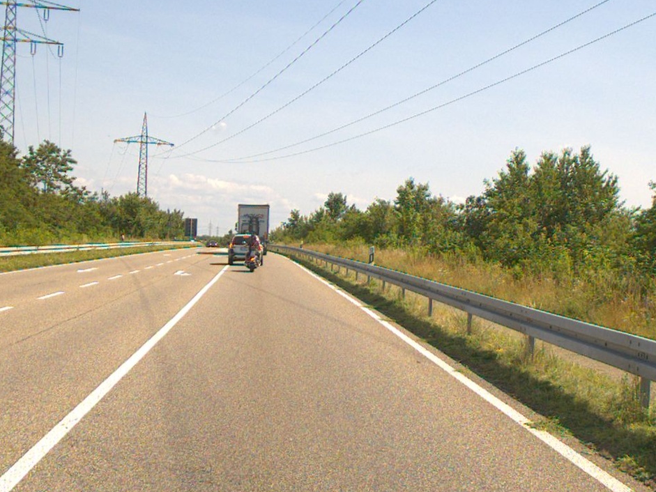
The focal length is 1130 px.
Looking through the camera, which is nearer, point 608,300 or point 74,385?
point 74,385

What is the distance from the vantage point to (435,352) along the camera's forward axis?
1530cm

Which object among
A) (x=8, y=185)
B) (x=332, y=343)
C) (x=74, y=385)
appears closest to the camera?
(x=74, y=385)

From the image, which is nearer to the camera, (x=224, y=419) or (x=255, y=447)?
(x=255, y=447)

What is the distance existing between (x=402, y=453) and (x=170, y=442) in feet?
5.65

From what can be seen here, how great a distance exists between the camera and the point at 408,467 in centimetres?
750

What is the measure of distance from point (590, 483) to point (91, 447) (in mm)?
3404

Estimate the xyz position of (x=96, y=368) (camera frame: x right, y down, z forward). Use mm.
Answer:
(-2590, 1306, 12552)

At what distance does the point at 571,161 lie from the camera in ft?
242

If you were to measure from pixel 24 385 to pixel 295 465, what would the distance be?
14.9 feet

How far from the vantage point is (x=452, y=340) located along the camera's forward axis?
16.4 meters

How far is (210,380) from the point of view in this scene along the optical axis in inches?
467

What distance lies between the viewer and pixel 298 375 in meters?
12.4

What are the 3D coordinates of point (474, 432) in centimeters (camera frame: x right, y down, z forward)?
(117, 142, 902)

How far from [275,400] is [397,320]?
1044cm

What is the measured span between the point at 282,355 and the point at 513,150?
192ft

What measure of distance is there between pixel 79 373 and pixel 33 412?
272cm

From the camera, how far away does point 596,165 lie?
72.8 meters

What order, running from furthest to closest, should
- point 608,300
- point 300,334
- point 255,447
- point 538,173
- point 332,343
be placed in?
point 538,173 > point 608,300 > point 300,334 > point 332,343 > point 255,447

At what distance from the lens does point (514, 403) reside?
10.8 m

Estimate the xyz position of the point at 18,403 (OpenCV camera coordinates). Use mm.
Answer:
(-2745, 1329, 9938)

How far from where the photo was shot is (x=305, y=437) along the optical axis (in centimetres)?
857

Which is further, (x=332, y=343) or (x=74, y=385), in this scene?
(x=332, y=343)
